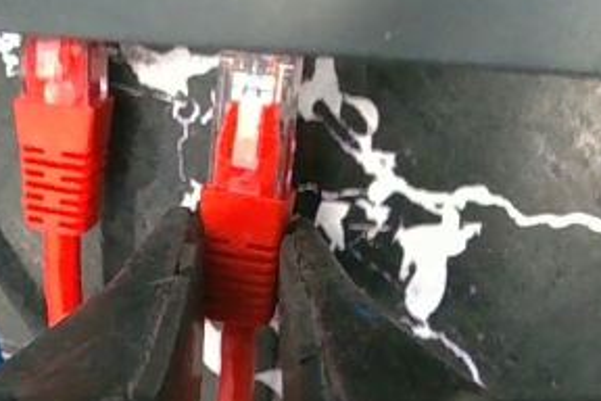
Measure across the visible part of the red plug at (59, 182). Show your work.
Real span ≈ 1.2 cm
Edge pixels: (23, 182), (101, 182)
Apparent span = 101 - 23 = 78 px
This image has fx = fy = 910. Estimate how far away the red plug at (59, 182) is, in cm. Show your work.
Distance from the camera = focal length × real span / apparent span = 910 × 1.2 / 78 = 14.0 cm
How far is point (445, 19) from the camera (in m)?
0.114
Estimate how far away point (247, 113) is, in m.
0.132
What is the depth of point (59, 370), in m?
0.084
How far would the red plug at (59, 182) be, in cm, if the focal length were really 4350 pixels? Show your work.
Distance from the camera = focal length × real span / apparent span = 4350 × 1.2 / 78 = 66.9 cm
